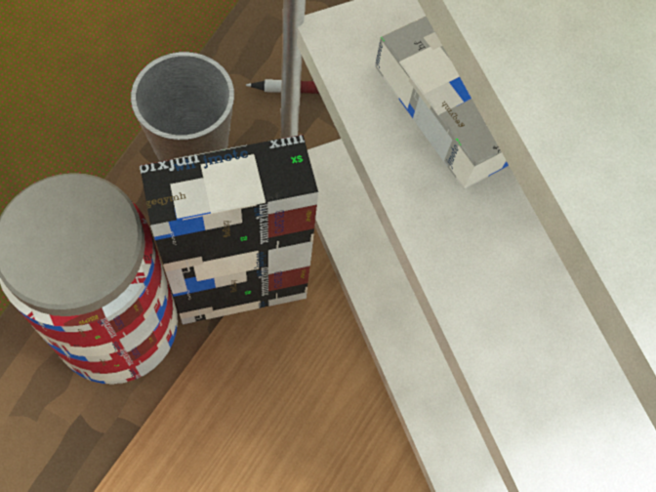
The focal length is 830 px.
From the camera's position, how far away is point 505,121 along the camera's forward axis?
0.262 m

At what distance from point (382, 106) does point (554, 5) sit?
0.172 m

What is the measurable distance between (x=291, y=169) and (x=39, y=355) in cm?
24.5

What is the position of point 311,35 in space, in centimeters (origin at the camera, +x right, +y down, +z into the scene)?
(-0.9, -11.7, 45.8)

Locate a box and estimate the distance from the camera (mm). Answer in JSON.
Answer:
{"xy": [234, 225], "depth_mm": 438}

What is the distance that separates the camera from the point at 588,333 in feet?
1.313

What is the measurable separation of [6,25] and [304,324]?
1.153 metres

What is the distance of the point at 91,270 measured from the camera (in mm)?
417

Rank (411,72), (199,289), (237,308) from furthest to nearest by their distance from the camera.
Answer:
(237,308) > (199,289) > (411,72)

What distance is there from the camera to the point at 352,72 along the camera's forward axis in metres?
0.450

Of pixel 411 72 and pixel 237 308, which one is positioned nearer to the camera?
pixel 411 72

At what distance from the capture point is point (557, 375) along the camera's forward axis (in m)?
0.391

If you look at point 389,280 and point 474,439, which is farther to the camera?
point 389,280

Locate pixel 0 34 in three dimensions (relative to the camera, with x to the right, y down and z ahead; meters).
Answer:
(-0.590, -0.381, 1.459)

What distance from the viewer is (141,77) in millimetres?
539

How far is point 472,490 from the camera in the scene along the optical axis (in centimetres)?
52.2

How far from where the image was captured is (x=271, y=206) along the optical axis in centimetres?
42.7

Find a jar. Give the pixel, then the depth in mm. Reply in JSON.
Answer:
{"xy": [87, 276], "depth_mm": 416}

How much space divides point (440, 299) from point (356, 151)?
0.294ft

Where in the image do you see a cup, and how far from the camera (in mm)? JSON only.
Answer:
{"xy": [184, 104], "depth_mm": 590}
